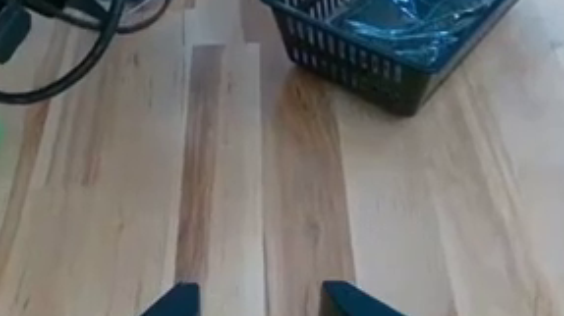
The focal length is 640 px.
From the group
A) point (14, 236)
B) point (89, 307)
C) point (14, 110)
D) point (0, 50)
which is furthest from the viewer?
point (14, 110)

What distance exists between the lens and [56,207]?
33.6cm

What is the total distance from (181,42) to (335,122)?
0.402 feet

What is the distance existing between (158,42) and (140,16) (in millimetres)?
31

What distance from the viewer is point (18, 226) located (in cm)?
32.8

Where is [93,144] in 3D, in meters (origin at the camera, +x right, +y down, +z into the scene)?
(-0.111, -0.008, 0.366)

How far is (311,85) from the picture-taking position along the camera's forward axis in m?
0.39

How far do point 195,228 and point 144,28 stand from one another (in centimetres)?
17.0

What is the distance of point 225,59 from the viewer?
409 mm

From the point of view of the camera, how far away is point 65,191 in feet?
1.13

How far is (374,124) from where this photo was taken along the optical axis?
0.37 metres

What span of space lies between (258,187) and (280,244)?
0.124 ft

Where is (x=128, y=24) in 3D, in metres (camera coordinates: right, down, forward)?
(-0.106, -0.092, 0.435)

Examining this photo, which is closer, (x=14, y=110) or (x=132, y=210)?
(x=132, y=210)

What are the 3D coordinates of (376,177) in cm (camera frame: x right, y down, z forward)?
(4.9, 1.1, 34.6)

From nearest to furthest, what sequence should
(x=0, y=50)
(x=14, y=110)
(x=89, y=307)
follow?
(x=89, y=307) < (x=0, y=50) < (x=14, y=110)

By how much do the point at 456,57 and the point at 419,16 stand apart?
5.9cm

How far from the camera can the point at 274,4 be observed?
0.36 metres

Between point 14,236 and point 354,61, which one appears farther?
point 354,61

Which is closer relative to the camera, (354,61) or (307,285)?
(307,285)

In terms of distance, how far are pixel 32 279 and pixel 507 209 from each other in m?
0.24

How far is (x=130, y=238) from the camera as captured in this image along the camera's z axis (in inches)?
12.69

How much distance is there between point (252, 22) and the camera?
1.421 ft
